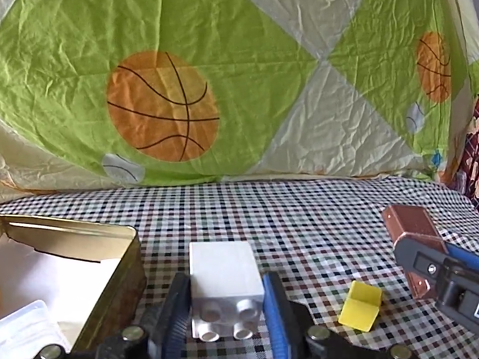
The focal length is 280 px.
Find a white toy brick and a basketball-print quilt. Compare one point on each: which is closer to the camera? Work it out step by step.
White toy brick: at (227, 288), depth ≈ 11.5 cm
Basketball-print quilt: at (161, 82), depth ≈ 33.6 cm
Depths: 11.5 < 33.6
Closer: white toy brick
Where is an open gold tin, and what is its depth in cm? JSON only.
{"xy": [125, 259], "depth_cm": 19.4}
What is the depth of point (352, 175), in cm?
47.9
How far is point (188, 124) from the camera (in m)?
0.370
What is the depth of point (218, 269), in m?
0.125
